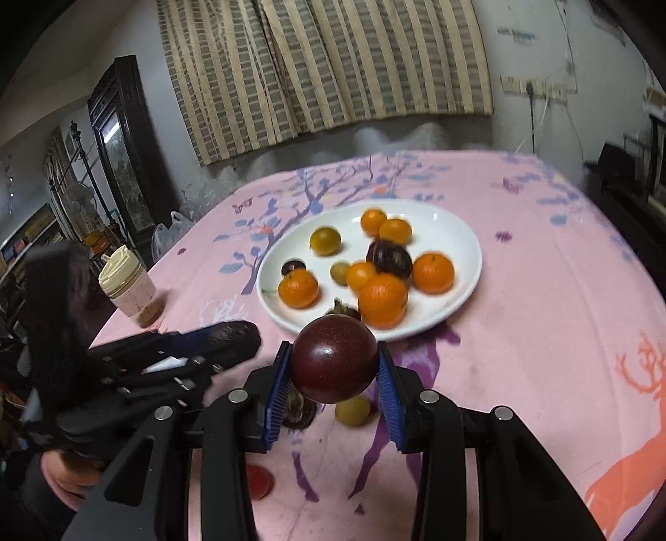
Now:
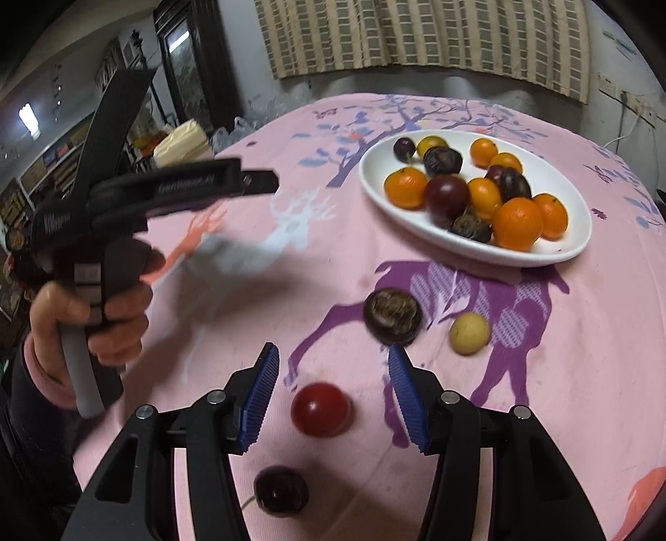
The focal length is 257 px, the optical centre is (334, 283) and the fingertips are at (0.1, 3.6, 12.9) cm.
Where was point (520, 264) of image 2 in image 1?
[404, 337]
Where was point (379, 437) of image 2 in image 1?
[295, 496]
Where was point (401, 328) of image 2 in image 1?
[294, 418]
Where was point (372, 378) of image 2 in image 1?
[284, 454]
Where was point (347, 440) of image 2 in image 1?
[272, 500]
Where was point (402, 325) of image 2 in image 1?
[294, 415]
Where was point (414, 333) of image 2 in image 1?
[309, 417]
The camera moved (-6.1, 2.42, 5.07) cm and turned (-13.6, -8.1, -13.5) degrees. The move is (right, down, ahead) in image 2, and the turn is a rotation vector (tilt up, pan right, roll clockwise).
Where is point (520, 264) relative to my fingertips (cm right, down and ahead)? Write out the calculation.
Same point in image 1: (404, 337)
Lens distortion: too large to triangulate
Depth ≈ 14.4 cm
Right of the camera ≈ 12.9 cm
Down from the camera ≈ -1.3 cm
Offset = (right, down, depth) - fingertips = (12.9, -1.3, 14.4) - (0.1, 3.6, 12.9) = (12.8, -4.9, 1.5) cm
Would closing now pinch that exact spot? no
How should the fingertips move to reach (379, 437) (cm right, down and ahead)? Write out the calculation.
Same point in image 1: (295, 496)
Lens distortion: too large to triangulate
Depth ≈ 12.0 cm
Right of the camera ≈ 2.4 cm
Down from the camera ≈ 8.4 cm
Offset = (right, down, depth) - fingertips = (2.4, 8.4, 12.0) - (0.1, 3.6, 12.9) = (2.3, 4.8, -0.9) cm
Would closing now pinch that exact spot? no
